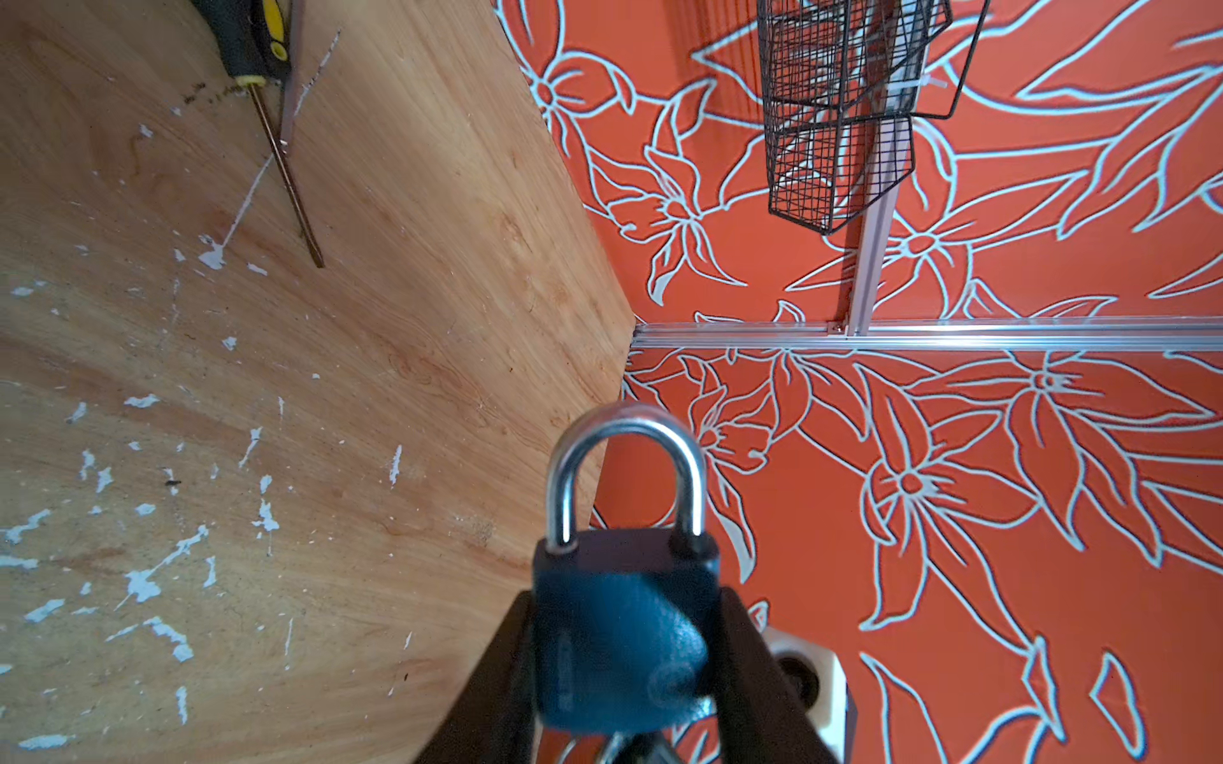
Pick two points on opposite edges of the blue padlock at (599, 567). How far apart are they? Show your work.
Physical size ≈ 3.6 cm
Opposite edges: (533, 567), (718, 567)
Apparent size = 718 - 533 = 185 px
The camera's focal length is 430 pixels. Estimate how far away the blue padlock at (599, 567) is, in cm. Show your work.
Depth = focal length · physical size / apparent size = 430 · 3.6 / 185 = 8.4 cm
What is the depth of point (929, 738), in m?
0.487
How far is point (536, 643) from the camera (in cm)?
8.2
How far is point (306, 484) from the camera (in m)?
0.281
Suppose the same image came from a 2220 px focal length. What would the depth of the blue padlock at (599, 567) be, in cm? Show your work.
Depth = focal length · physical size / apparent size = 2220 · 3.6 / 185 = 43.2 cm
